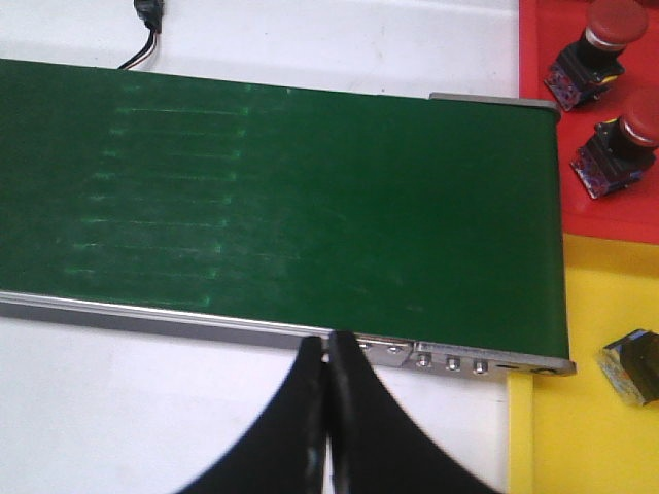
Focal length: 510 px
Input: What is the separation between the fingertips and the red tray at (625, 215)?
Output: 31.1 centimetres
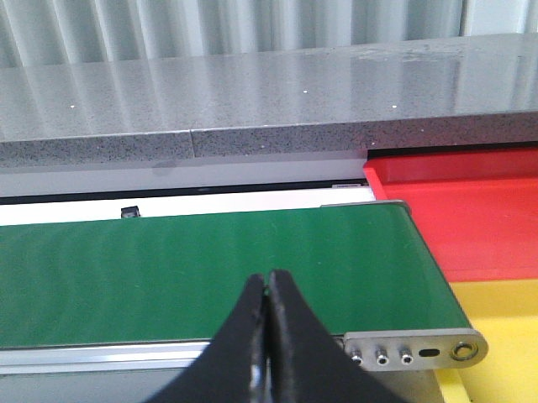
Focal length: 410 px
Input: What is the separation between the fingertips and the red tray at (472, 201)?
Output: 44.9 centimetres
